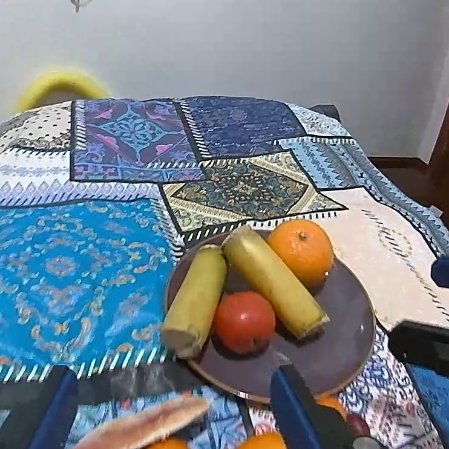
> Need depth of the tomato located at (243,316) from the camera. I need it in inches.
About 11.2 inches
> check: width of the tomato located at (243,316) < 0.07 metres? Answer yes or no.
Yes
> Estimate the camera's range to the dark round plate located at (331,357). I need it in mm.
About 300 millimetres
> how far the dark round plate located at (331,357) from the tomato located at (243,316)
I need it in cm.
About 9.4 centimetres
